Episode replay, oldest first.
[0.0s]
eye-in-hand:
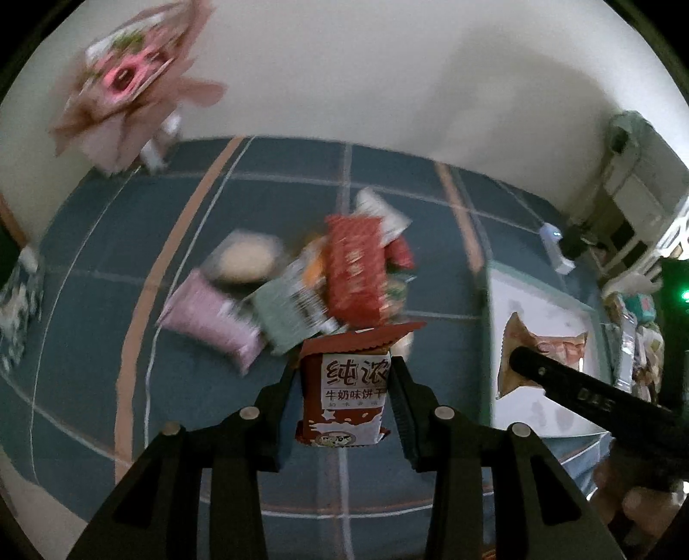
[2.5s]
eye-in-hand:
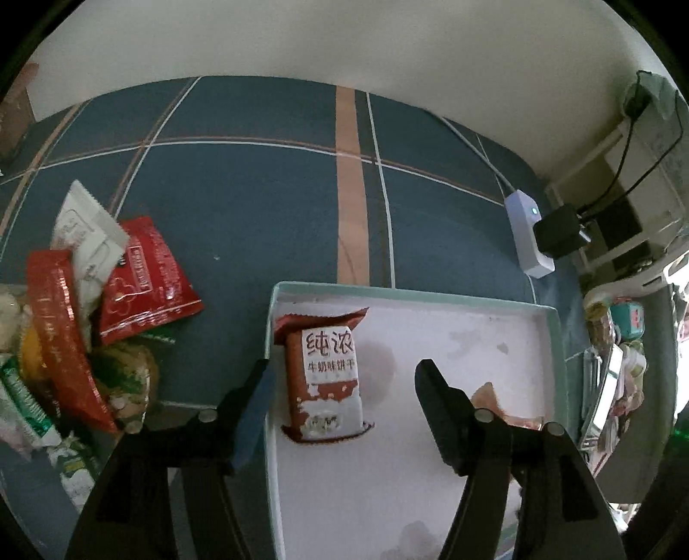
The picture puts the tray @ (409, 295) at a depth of 199 millimetres.
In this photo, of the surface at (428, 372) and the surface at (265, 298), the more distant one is the surface at (265, 298).
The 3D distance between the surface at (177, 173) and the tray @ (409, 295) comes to 232 millimetres.
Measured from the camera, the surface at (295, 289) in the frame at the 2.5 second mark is 174 millimetres away.
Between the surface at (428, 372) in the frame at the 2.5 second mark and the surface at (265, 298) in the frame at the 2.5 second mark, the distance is 122 millimetres.
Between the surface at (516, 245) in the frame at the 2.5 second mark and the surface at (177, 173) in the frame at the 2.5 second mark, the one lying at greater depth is the surface at (516, 245) in the frame at the 2.5 second mark.
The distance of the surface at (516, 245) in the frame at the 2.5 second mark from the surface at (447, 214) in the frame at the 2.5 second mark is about 124 millimetres.
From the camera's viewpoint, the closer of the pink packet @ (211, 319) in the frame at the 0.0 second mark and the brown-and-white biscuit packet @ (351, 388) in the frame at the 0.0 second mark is the brown-and-white biscuit packet.
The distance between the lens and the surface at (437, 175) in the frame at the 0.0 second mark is 485 millimetres.
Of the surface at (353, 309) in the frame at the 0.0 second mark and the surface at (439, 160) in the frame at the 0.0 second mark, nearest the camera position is the surface at (353, 309) in the frame at the 0.0 second mark.
